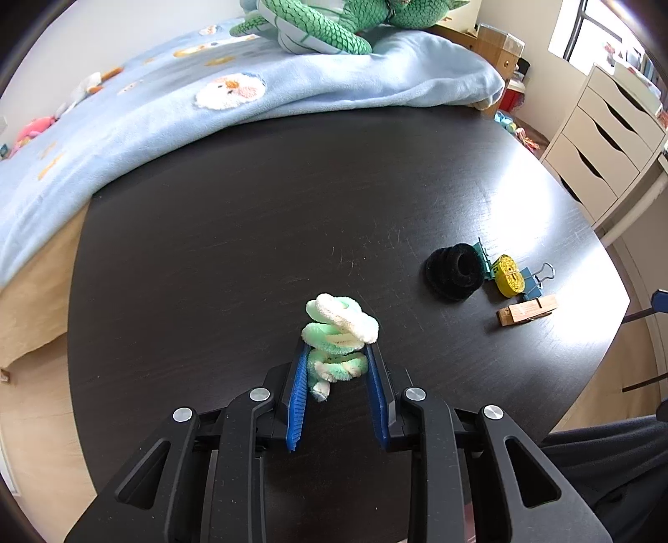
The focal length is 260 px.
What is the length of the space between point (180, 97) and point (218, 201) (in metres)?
0.186

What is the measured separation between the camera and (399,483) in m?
0.106

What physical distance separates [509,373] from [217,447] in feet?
0.553

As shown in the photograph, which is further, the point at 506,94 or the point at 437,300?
the point at 506,94

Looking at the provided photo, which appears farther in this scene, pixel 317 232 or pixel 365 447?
pixel 317 232

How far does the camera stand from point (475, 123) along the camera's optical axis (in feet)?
0.924

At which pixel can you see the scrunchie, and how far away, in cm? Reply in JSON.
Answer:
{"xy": [338, 339], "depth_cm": 10.2}

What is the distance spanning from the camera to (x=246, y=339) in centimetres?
13.9

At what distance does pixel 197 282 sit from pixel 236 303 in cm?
3.4

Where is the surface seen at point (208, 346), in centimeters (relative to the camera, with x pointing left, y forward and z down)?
(7.5, 13.6, 3.7)

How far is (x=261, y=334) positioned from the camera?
0.463 feet

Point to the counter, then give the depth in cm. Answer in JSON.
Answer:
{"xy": [250, 234], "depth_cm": 17.2}

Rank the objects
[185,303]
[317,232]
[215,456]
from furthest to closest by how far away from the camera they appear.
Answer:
[317,232] > [185,303] > [215,456]

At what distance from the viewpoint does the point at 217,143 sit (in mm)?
224

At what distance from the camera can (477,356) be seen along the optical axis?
14.0 cm

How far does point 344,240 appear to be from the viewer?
17.2 cm

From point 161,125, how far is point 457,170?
12.77 inches

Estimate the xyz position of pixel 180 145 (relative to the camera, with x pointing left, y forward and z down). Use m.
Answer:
(0.173, 0.217, -0.153)

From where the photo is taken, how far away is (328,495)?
0.102 metres
